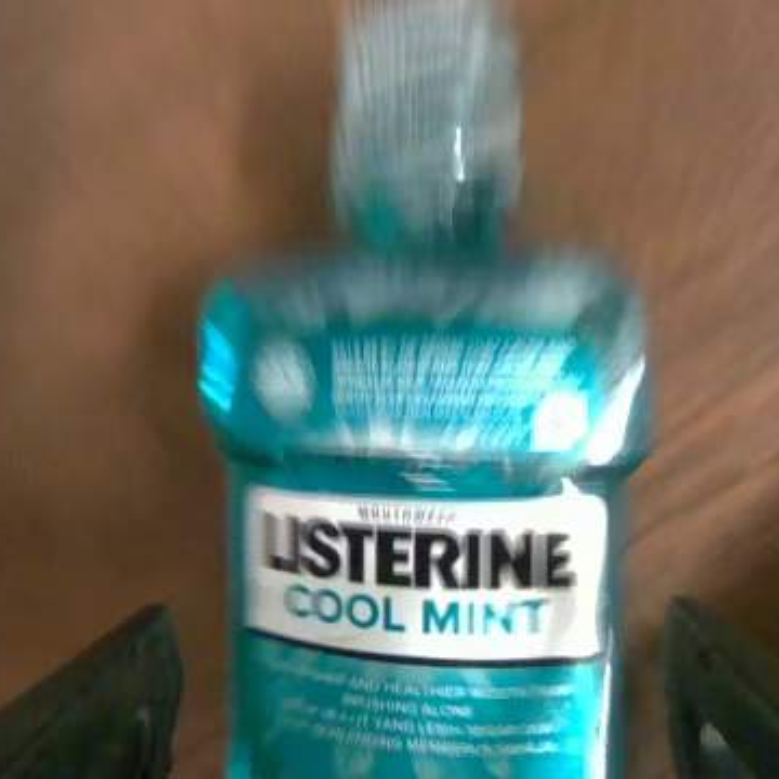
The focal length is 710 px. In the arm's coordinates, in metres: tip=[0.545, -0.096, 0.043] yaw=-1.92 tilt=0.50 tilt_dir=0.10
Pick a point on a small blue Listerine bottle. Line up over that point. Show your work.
Small blue Listerine bottle: at (425, 366)
Going straight down, the gripper lands at: (434, 612)
Gap right in the image ≈ -0.002 m
Gap up in the image ≈ 0.038 m
Image right, in the arm's axes = (cos(yaw), sin(yaw)) = (cos(-1.92), sin(-1.92)) = (-0.342, -0.940)
Image up, in the arm's axes = (-sin(yaw), cos(yaw)) = (0.940, -0.342)
Move = gap right · image right + gap up · image up = -0.002 · (-0.342, -0.940) + 0.038 · (0.940, -0.342) = (0.036, -0.011) m
Target = tip + move = (0.545, -0.096) + (0.036, -0.011) = (0.581, -0.107) m
Length of the move = √(0.036² + (-0.011)²) = 0.038 m
Lined up to begin with (within 0.02 m)? 0.038 ≥ 0.02, so no
